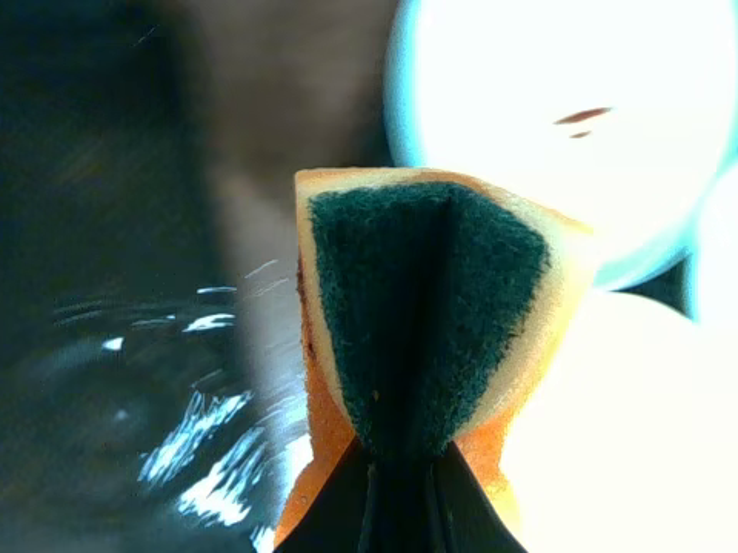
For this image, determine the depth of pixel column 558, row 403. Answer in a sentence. I'd say 9.8 inches.
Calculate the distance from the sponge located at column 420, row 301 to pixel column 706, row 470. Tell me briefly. Best guess: 10.9 inches.
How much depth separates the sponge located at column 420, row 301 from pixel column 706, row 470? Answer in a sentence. My estimate is 7.2 inches.
